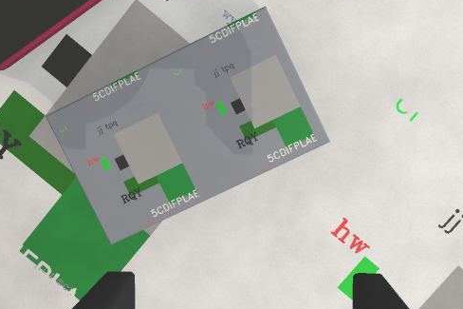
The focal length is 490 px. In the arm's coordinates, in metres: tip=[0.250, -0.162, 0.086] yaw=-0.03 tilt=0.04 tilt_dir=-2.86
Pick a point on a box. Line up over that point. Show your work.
Box: at (188, 126)
Where the gripper would land: (259, 192)
Gap right in the image ≈ -0.033 m
Gap up in the image ≈ 0.042 m
Image right, in the arm's axes = (cos(yaw), sin(yaw)) = (cos(-0.03), sin(-0.03)) = (1.000, -0.030)
Image up, in the arm's axes = (-sin(yaw), cos(yaw)) = (0.030, 1.000)
Move = gap right × image right + gap up × image up = -0.033 × (1.000, -0.030) + 0.042 × (0.030, 1.000) = (-0.032, 0.043) m
Target = tip + move = (0.250, -0.162) + (-0.032, 0.043) = (0.218, -0.119) m
Distance to move = √((-0.032)² + 0.043²) = 0.054 m
Lined up before the move (within 0.02 m)? 0.054 ≥ 0.02, so no
